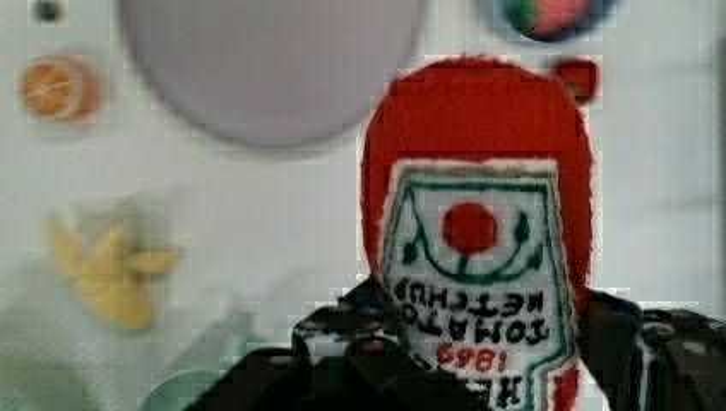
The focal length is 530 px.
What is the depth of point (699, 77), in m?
0.45
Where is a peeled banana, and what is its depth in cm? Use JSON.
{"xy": [107, 271], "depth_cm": 46.4}
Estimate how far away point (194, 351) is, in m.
0.46
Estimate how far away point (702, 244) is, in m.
0.44
